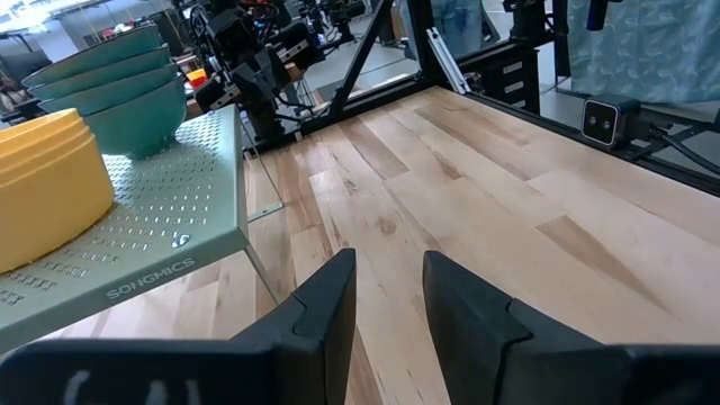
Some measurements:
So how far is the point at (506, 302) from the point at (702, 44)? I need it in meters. roughly 2.915m
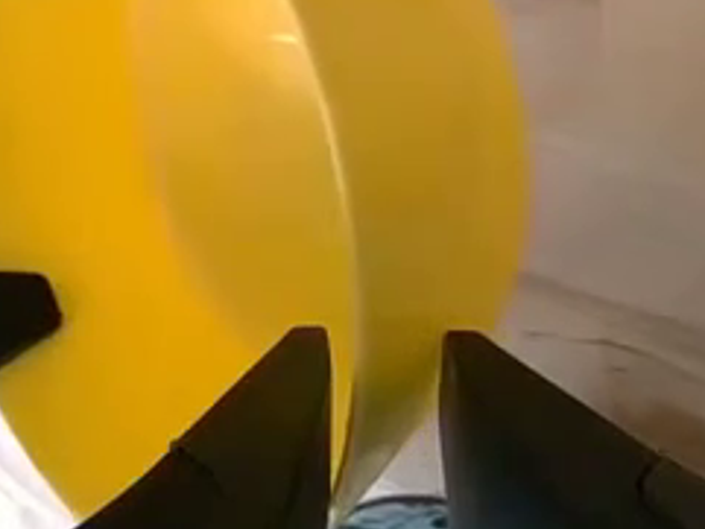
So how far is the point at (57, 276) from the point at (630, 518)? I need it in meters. roughly 0.143m
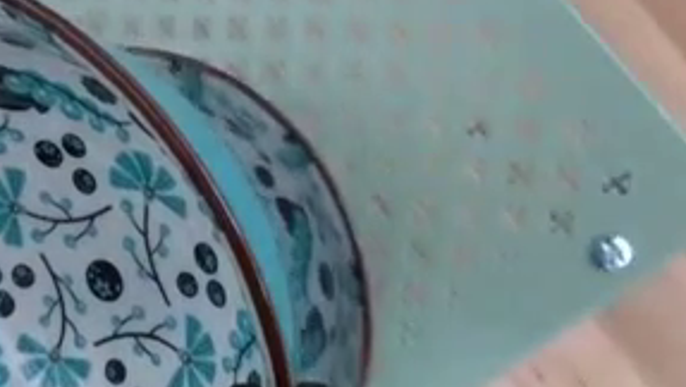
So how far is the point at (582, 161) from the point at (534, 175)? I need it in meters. roughly 0.011m
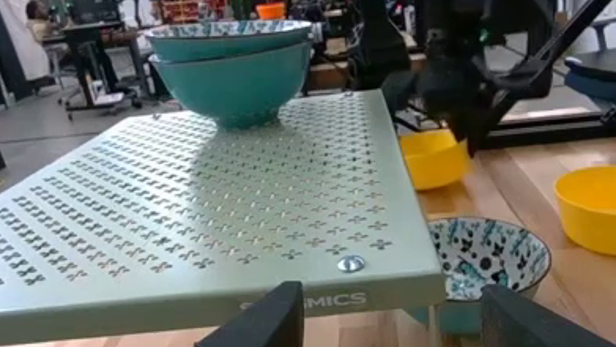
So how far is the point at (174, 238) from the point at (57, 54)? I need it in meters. roughly 4.534m
